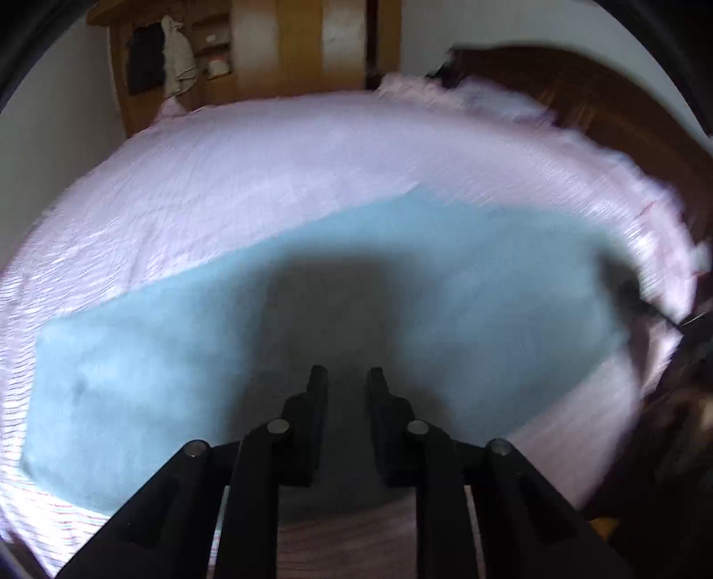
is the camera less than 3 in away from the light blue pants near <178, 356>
no
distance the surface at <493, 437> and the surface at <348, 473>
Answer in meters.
0.077 m
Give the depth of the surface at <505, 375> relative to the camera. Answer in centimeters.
13.8 cm
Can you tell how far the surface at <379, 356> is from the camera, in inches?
5.7 in
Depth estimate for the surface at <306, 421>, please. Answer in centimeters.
8.3 cm
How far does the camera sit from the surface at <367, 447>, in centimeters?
11.5 cm
